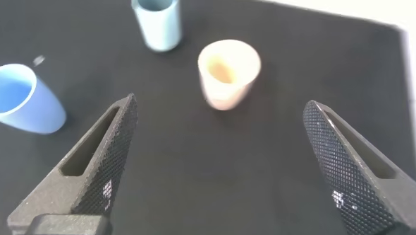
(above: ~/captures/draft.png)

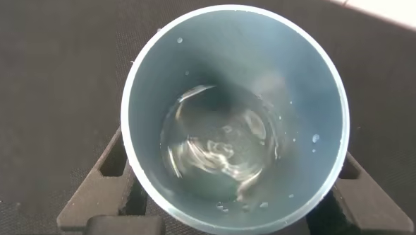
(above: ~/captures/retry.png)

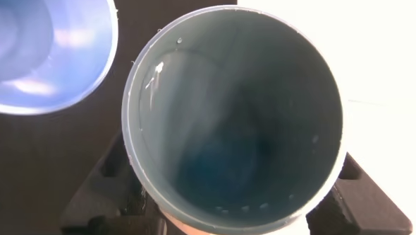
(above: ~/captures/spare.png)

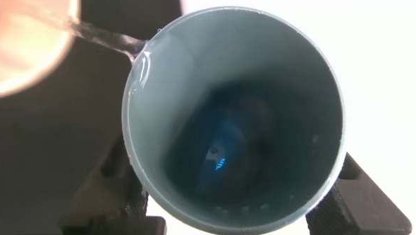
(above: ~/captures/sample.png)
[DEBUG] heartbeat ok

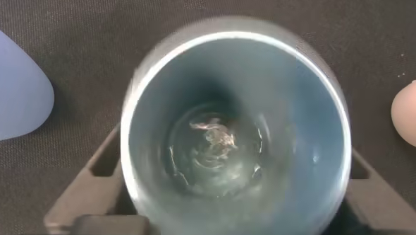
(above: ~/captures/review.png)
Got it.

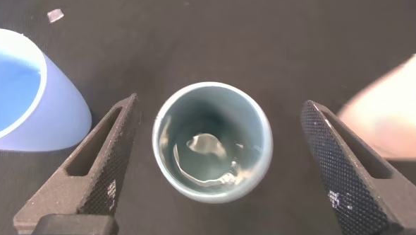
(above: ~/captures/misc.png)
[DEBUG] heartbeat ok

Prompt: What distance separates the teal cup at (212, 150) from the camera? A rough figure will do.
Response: 23 cm

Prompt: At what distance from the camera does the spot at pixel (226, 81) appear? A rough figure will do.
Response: 26 cm

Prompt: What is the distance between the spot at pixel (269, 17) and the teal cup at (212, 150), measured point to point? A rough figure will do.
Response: 19 cm

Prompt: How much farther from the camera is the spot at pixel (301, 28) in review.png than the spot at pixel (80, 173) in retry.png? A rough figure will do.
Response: 4 cm

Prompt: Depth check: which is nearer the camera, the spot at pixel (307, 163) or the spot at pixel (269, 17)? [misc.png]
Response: The spot at pixel (307, 163)

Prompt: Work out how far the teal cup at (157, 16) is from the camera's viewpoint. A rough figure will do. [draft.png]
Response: 37 cm

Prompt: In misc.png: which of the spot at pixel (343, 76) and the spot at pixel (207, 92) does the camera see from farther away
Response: The spot at pixel (343, 76)

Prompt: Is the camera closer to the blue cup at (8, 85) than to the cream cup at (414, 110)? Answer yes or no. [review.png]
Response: Yes

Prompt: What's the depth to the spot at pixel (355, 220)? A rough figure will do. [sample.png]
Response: 7 cm

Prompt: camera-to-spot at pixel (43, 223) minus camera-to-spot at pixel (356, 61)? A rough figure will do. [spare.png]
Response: -20 cm

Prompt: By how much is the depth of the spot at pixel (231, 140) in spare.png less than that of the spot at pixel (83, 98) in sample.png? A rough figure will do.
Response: 12 cm

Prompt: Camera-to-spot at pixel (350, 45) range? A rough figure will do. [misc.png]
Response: 29 cm

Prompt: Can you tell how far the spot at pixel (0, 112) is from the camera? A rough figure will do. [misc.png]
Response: 18 cm

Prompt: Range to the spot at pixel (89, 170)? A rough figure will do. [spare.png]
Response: 24 cm

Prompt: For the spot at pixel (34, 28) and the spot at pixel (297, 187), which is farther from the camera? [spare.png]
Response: The spot at pixel (34, 28)

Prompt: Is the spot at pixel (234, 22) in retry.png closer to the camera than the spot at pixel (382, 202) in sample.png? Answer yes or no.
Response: No

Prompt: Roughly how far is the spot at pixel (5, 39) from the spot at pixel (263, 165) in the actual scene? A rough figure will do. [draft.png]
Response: 57 cm

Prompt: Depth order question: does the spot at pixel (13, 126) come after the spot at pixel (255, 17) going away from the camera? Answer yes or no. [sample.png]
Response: Yes

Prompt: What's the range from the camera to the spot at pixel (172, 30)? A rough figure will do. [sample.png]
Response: 7 cm

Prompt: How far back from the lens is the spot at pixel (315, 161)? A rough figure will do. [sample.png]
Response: 8 cm

